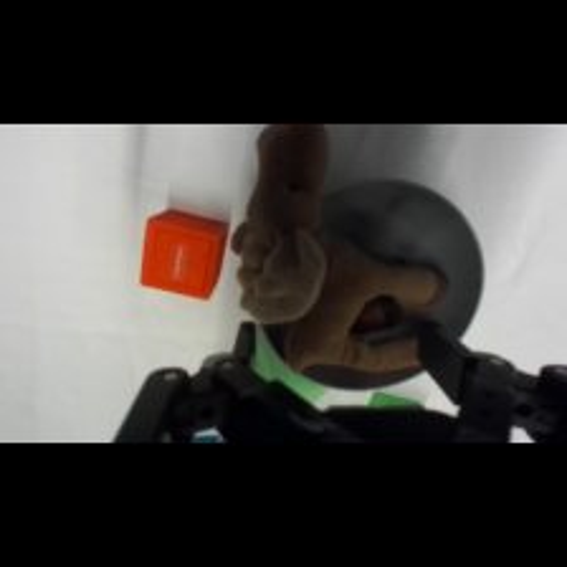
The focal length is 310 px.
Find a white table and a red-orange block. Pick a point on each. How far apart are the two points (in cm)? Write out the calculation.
White table: pixel (77, 203), depth ≈ 26.7 cm
Red-orange block: pixel (183, 254), depth ≈ 23.3 cm
Offset in the image plane ≈ 11.4 cm
Depth offset = 26.7 - 23.3 = 3.4 cm
Distance = √(offset in the image plane² + depth offset²) = √(11.4² + 3.4²) = 11.9 cm
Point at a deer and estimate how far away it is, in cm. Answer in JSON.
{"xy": [297, 259], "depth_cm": 17.4}
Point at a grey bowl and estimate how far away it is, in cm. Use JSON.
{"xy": [459, 254], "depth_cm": 23.8}
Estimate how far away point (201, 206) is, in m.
0.269
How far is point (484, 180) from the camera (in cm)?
26.5
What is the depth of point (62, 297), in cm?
29.7
